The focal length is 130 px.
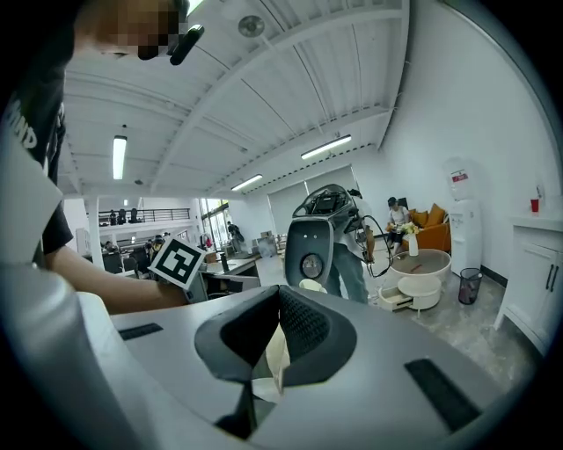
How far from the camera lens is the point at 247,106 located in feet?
5.201

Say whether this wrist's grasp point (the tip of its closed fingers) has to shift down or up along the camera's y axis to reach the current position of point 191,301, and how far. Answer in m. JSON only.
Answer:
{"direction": "down", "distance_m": 0.056}

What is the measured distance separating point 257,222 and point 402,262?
482.6cm

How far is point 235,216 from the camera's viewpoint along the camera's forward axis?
5.716 meters

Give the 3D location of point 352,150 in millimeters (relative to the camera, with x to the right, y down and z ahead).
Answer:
(2196, -2290, 3606)

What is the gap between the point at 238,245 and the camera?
525.0cm

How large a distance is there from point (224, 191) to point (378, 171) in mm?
5110

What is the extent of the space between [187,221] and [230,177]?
279.5cm

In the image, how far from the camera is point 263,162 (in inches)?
121.02

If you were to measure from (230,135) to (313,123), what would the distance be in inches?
63.56

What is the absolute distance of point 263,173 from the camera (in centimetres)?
417.7

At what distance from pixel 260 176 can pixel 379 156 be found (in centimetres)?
358.5

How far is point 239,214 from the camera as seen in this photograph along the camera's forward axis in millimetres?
5621

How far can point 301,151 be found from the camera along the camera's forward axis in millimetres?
3284

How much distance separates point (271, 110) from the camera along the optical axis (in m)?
1.758

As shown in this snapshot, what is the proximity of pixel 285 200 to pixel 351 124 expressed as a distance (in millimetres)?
3161

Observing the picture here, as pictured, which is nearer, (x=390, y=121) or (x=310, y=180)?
(x=390, y=121)

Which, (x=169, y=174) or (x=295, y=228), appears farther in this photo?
(x=169, y=174)

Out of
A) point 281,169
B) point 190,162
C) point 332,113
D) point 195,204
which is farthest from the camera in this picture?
point 195,204

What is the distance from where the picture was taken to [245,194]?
5419 millimetres

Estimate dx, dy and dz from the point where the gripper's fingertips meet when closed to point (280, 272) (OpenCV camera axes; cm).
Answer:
(-4.1, 104.3, 274.2)

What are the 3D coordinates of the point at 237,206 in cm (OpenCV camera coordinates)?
(-198.5, -76.5, 564.9)

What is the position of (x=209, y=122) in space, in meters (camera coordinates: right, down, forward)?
(-1.155, -1.611, 1.670)

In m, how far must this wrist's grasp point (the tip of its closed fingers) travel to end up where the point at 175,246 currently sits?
0.159

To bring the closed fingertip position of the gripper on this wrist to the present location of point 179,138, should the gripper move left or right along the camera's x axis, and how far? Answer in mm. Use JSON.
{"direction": "left", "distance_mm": 1519}

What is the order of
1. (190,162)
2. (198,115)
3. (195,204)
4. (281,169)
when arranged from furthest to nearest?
1. (195,204)
2. (281,169)
3. (190,162)
4. (198,115)

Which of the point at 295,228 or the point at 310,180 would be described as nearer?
the point at 295,228
